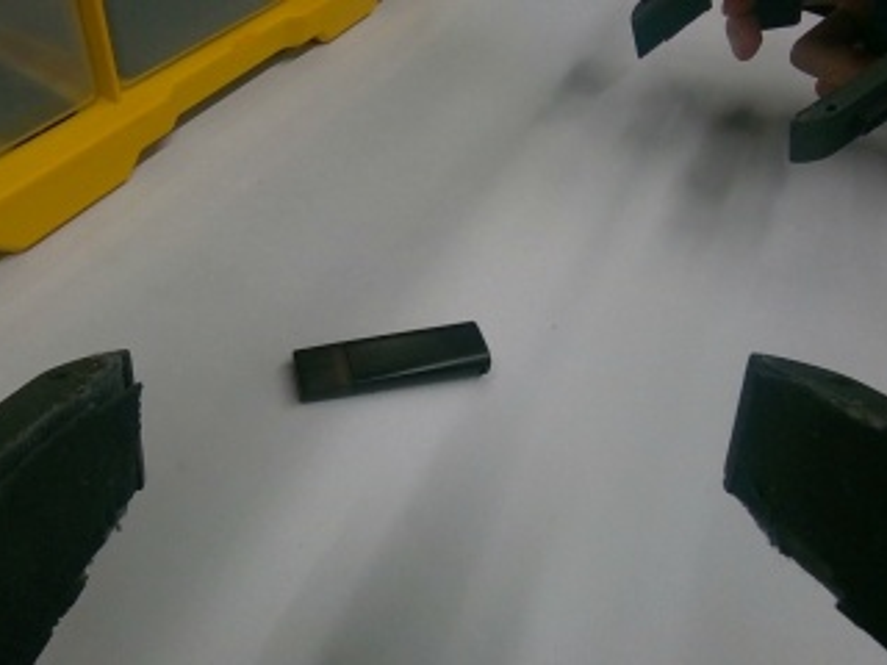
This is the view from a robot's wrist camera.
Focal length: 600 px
The maximum extent of the stick is roughly 2.4 in.
